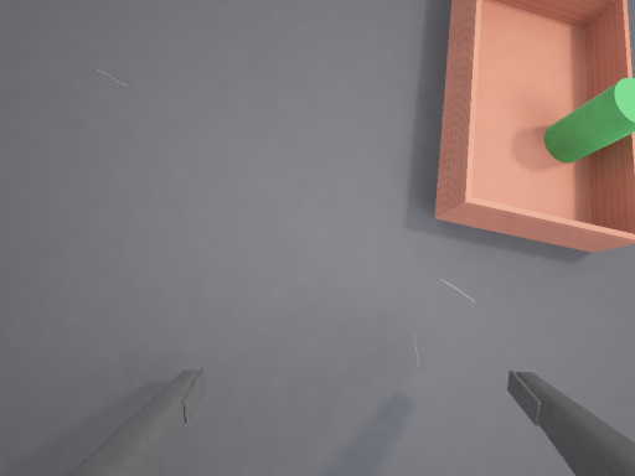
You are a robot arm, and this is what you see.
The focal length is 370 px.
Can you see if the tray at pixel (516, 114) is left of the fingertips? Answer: no
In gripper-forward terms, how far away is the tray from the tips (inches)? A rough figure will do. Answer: around 4 inches
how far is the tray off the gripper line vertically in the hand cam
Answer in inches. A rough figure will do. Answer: 4 inches up
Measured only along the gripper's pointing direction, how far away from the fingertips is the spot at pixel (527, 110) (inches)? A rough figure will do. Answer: around 4 inches
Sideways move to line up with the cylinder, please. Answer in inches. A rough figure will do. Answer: 4 inches to the right
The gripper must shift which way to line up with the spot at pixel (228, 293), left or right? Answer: left
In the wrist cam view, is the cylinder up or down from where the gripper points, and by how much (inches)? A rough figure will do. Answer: 4 inches up
